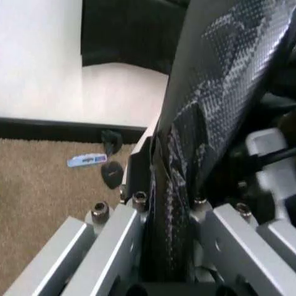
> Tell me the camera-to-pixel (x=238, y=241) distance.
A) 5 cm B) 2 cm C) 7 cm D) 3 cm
C
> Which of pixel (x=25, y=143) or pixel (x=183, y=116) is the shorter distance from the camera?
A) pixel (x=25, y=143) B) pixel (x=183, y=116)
B
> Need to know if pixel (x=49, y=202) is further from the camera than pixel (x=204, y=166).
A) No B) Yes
B
